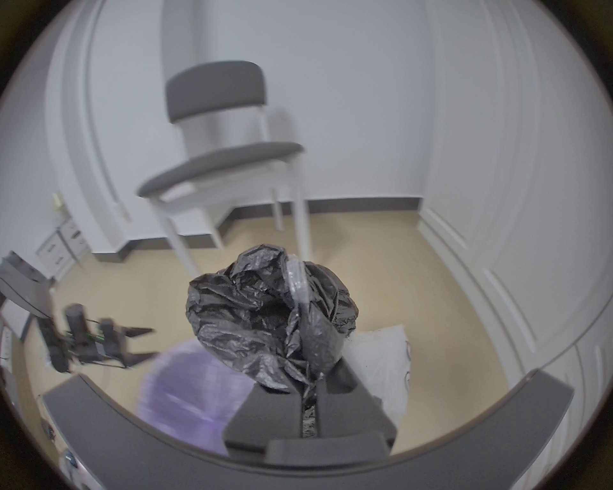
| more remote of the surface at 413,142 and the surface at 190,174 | The surface at 413,142. |
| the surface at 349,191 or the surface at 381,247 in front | The surface at 381,247. |
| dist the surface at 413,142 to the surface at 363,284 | 77.9 cm. |
